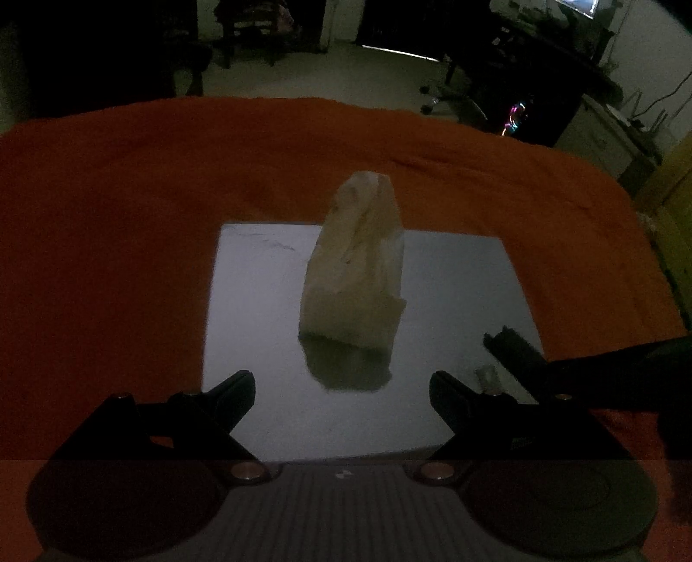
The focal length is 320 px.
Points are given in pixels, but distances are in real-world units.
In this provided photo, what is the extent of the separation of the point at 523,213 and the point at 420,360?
14.55 inches

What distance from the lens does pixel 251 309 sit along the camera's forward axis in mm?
281

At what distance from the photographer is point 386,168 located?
466 millimetres

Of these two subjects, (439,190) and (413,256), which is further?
(439,190)

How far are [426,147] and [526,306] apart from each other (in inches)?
13.34

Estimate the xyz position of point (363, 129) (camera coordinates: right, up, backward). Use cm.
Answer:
(2.9, 30.1, -51.8)

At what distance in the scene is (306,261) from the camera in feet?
1.043

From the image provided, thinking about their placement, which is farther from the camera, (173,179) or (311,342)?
(173,179)

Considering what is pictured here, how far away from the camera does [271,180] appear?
411mm

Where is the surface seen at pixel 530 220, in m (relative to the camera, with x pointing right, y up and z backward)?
(0.311, 0.132, -0.476)

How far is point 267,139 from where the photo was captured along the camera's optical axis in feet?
1.500

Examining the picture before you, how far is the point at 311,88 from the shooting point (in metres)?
1.604

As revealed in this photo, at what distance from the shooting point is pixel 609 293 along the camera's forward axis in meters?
0.434

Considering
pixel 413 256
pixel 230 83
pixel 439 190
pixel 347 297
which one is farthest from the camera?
pixel 230 83

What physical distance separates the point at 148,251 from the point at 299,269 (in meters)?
0.187

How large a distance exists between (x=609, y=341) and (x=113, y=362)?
0.656m

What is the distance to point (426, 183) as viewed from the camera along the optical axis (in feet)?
1.528

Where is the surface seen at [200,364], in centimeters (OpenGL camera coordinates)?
(-13.7, -6.2, -27.4)

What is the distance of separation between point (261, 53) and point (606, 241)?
251.0cm

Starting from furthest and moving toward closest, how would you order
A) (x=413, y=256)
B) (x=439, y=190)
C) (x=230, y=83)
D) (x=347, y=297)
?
(x=230, y=83) → (x=439, y=190) → (x=413, y=256) → (x=347, y=297)

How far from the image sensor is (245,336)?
0.267 metres

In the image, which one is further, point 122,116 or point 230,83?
point 230,83

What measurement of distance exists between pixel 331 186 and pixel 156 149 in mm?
299
